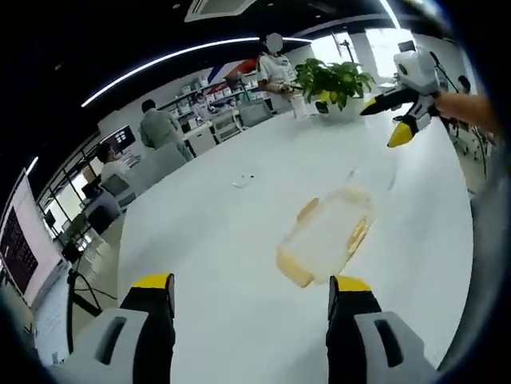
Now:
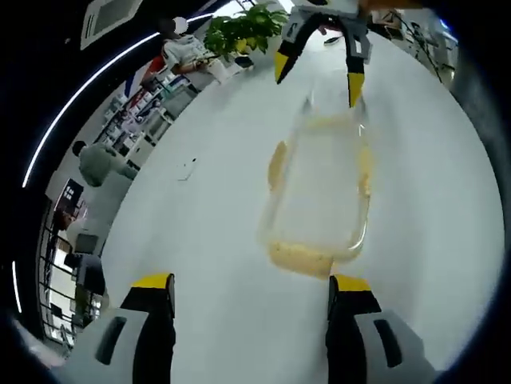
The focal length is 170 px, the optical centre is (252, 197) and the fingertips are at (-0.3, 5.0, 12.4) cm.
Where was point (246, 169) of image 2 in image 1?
[286, 203]
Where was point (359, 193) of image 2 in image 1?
[345, 248]
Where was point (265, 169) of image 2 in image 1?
[298, 210]
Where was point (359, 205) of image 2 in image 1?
[342, 256]
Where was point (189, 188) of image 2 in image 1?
[236, 197]
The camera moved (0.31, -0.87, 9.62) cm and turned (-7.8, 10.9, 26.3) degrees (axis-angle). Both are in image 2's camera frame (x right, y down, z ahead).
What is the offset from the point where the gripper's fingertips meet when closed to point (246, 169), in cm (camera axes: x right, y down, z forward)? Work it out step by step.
In image 1: (286, 203)
Lens distortion: small
Corrected for the turn = (286, 203) rotated by (7.8, -10.9, -26.3) degrees = (248, 172)
Parallax in y = 172 − 169 = 3 px, too small to triangulate
Depth by eye ≈ 25.9 cm
Right of the camera ≈ -1.0 cm
Down from the camera ≈ -4.4 cm
From the fingertips = (right, down, depth) − fingertips = (-1.0, -4.4, 25.9) − (-0.3, 5.0, 12.4) = (-0.7, -9.4, 13.5) cm
Would closing now pinch that exact spot? no
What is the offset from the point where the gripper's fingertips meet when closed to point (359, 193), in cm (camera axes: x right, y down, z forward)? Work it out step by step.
In image 1: (345, 248)
Lens distortion: too large to triangulate
Depth by eye ≈ 14.7 cm
Right of the camera ≈ 10.9 cm
Down from the camera ≈ -0.5 cm
From the fingertips = (right, down, depth) − fingertips = (10.9, -0.5, 14.7) − (-0.3, 5.0, 12.4) = (11.2, -5.5, 2.3) cm
Would closing now pinch that exact spot? no
